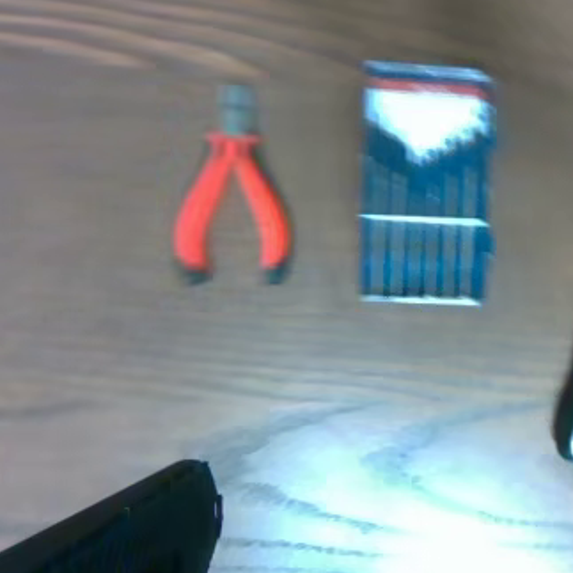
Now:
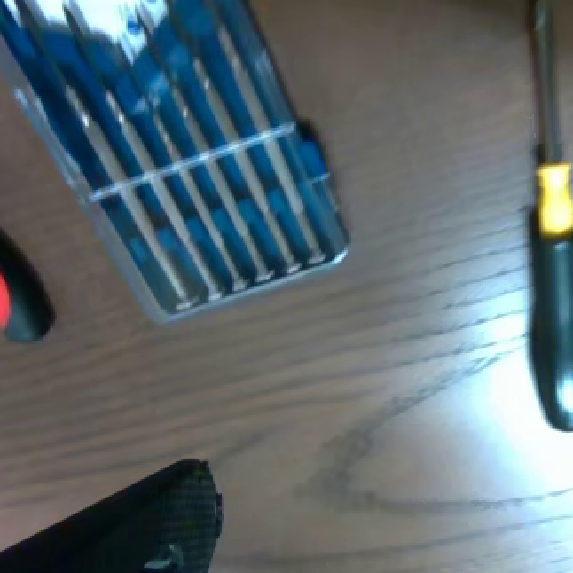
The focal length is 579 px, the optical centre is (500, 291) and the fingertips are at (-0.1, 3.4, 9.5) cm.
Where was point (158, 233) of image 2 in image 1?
[385, 250]
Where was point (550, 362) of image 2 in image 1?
out of view
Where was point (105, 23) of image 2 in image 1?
[417, 144]
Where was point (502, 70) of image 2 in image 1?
out of view
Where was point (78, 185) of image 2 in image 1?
[360, 207]
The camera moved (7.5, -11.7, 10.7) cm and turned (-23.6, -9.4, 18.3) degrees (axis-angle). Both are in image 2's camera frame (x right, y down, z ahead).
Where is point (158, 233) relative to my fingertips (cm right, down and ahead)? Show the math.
Match in image 1: (385, 250)
Lens distortion: small
Without the rotation = (385, 250) rotated by (23.6, 9.4, -18.3) degrees = (426, 24)
Parallax in x = 426 - 158 = 268 px
Pixels from centre = 426 - 500 = -74 px
Depth = (focal length * move right - pixels from centre * move ahead) / parallax = (579 * 7.5 - (-74) * 10.7) / 268 = (4342.5 - (-791.8)) / 268 = 5134.3 / 268 = 19.2 cm
Right of the camera = (x - centre x) * depth / focal length = (158 - 500) * 19.2 / 579 = -11.3 cm
Down from the camera = (y - centre y) * depth / focal length = (233 - 291) * 19.2 / 579 = -1.9 cm
From the fingertips = (right, down, depth) - fingertips = (-11.3, -1.9, 19.2) - (-0.1, 3.4, 9.5) = (-11.2, -5.3, 9.7) cm
If I closed now, would that point be between the fingertips? no
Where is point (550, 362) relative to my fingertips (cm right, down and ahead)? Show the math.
Match in image 1: out of view, so can't triangulate
Depth by eye ≈ 20.8 cm
Right of the camera = (x - centre x) * depth / focal length = (550 - 500) * 20.8 / 579 = 1.8 cm
Down from the camera = (y - centre y) * depth / focal length = (362 - 291) * 20.8 / 579 = 2.6 cm
From the fingertips = (right, down, depth) - fingertips = (1.8, 2.6, 20.8) - (-0.1, 3.4, 9.5) = (1.9, -0.8, 11.3) cm
If I closed now, would that point be between the fingertips? no
